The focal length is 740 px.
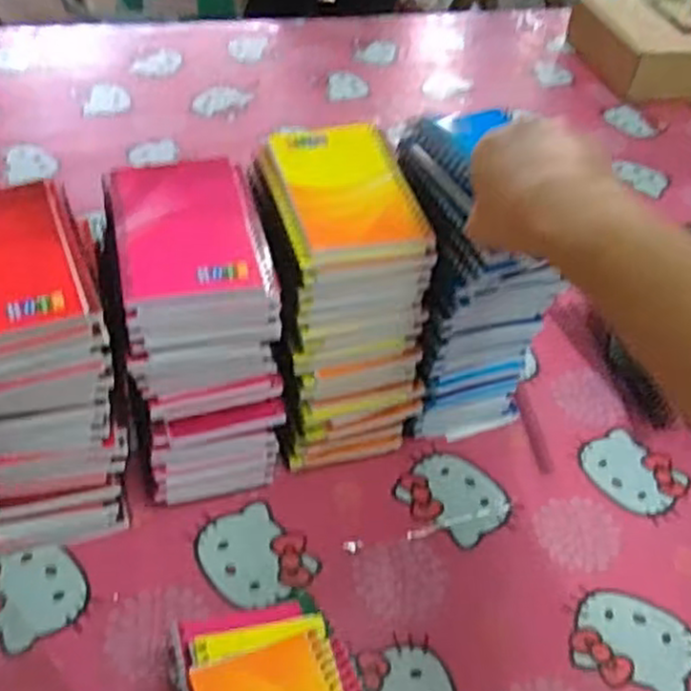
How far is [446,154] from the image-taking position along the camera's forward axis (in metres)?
0.503

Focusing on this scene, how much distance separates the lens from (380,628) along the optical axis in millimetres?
510

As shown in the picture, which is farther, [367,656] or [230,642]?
[367,656]

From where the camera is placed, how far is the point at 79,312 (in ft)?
1.338

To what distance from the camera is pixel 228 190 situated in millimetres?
484

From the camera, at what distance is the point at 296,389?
1.742 ft

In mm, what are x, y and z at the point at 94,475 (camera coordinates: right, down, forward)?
(-171, 89, 503)

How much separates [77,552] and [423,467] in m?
0.270

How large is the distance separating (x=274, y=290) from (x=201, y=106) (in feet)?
1.992

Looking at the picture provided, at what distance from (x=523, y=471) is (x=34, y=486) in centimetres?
37.0

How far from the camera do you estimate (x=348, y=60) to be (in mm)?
1093

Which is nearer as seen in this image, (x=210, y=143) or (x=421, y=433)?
(x=421, y=433)

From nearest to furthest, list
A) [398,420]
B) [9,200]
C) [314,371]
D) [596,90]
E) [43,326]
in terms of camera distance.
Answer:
[43,326]
[9,200]
[314,371]
[398,420]
[596,90]

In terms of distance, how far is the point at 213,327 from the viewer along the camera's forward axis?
0.457 meters

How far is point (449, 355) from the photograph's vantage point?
0.563 m

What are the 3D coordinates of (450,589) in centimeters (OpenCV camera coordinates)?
(7.6, 17.6, 53.5)

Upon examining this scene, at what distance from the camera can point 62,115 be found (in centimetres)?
91.3

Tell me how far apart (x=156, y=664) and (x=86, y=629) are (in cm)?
5.3

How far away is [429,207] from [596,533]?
0.283 m

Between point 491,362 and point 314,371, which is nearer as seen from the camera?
point 314,371

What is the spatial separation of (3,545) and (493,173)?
403 millimetres

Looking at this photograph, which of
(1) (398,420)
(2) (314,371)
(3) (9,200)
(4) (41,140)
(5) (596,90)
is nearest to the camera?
(3) (9,200)

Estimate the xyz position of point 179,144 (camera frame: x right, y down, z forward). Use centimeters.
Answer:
(-20.1, -24.3, 89.8)
